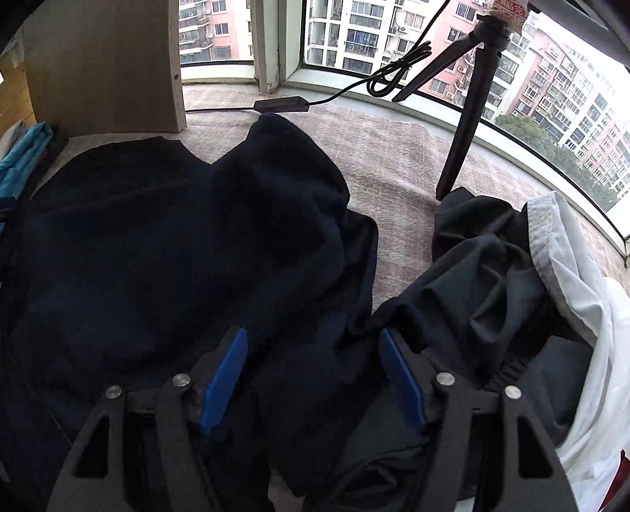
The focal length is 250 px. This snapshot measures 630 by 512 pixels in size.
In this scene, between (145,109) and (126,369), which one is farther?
(145,109)

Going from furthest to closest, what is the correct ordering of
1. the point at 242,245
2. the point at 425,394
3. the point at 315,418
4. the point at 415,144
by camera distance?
the point at 415,144 → the point at 242,245 → the point at 315,418 → the point at 425,394

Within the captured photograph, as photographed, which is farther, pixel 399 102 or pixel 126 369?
pixel 399 102

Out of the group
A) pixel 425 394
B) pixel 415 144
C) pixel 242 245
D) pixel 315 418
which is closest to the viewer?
pixel 425 394

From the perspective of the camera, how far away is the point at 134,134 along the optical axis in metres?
0.260

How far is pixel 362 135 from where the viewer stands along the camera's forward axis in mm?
272

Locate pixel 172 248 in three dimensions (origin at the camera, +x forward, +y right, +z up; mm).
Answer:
(172, -110, 6)

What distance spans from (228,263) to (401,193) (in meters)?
0.174

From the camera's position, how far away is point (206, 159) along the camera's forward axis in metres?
0.241

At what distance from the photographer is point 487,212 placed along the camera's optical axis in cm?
18.4

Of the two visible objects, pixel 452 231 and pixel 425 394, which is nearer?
pixel 425 394

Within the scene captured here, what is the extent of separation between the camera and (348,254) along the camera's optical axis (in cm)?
18.2

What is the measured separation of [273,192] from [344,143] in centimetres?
14.1

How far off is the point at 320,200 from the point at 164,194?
0.143 metres

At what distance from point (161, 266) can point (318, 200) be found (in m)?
0.130

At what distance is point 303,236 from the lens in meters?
0.168

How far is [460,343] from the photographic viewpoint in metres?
0.131

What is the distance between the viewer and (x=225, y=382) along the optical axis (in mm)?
79

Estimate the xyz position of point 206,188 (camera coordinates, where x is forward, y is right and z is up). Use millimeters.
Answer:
(187, -89, 56)

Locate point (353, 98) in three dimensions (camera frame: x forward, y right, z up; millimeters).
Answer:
(312, 56, 230)

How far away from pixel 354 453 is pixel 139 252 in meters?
0.213

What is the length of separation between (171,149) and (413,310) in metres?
0.276

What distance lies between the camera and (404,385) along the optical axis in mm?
76
